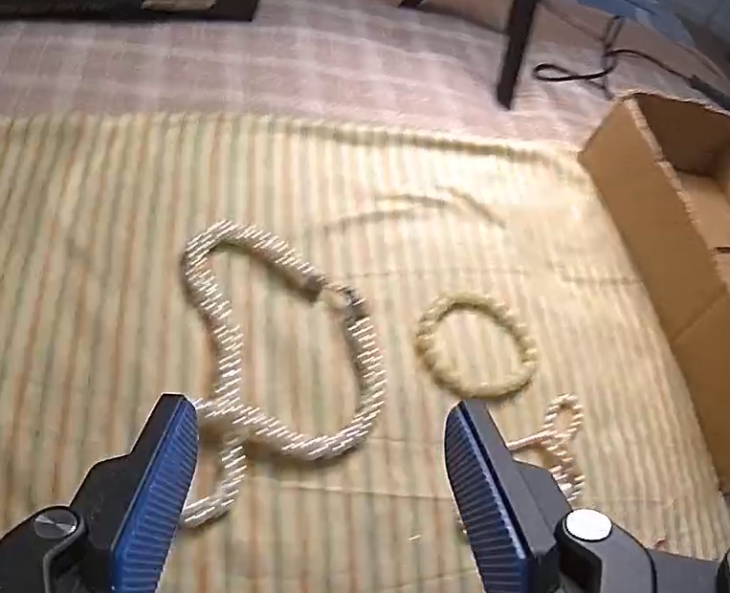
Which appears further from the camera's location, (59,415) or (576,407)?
(576,407)

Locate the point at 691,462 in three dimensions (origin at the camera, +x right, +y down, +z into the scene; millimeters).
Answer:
(182, 93, 283)

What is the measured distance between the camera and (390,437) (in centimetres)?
24.2

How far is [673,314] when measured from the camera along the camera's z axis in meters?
0.318

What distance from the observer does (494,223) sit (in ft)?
1.071

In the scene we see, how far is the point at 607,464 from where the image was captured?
0.875 ft

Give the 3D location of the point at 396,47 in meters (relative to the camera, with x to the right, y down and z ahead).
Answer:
(0.025, -0.182, 0.405)

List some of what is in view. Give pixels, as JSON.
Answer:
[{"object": "thick white rope necklace", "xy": [285, 347]}, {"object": "cream bead bracelet", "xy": [474, 344]}, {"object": "thin pearl necklace", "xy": [560, 435]}]

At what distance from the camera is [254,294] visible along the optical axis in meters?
0.257

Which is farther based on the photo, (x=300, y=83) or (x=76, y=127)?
(x=300, y=83)

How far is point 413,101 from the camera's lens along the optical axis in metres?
0.368

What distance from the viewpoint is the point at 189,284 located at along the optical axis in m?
0.248

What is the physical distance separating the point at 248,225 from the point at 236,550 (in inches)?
5.72

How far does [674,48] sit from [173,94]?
2.061 feet

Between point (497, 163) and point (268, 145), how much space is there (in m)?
0.143

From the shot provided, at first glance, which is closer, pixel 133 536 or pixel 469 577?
pixel 133 536

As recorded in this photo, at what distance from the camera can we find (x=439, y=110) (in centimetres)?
37.2

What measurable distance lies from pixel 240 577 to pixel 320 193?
18.9 cm
